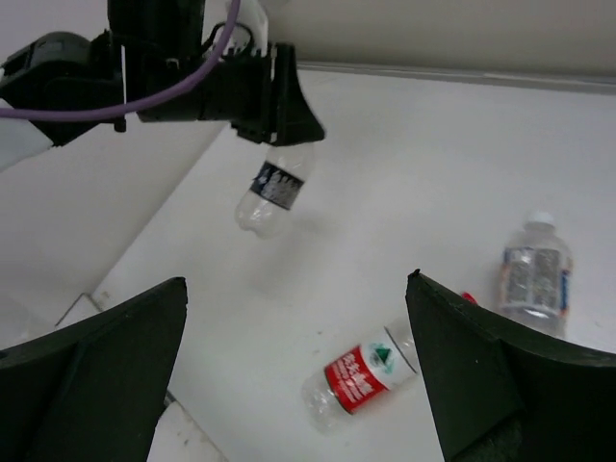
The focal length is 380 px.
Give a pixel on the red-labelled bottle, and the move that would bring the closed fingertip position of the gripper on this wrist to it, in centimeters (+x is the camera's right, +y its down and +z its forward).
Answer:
(371, 370), offset (7.2, 13.0, 26.6)

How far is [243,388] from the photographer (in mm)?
545

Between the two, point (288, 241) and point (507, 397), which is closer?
point (507, 397)

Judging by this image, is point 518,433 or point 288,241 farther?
point 288,241

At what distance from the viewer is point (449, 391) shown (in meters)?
0.103

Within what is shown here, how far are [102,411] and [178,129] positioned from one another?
0.869 metres

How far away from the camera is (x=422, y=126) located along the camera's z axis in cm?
64.5

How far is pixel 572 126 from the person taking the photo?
523 millimetres

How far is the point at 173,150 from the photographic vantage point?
0.875m

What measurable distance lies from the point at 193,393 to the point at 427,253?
406mm

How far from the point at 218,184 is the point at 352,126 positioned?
0.311m

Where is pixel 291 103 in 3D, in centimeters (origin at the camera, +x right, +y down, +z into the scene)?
(-1.9, -13.4, 39.2)

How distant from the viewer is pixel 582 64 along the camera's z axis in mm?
567

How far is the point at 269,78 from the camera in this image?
1.192ft

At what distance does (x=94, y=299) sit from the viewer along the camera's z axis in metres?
0.807

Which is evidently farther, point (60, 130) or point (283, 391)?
point (283, 391)

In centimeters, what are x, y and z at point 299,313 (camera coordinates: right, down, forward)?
(-1.5, 11.8, 56.6)

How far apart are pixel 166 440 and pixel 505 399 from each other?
23.92 inches
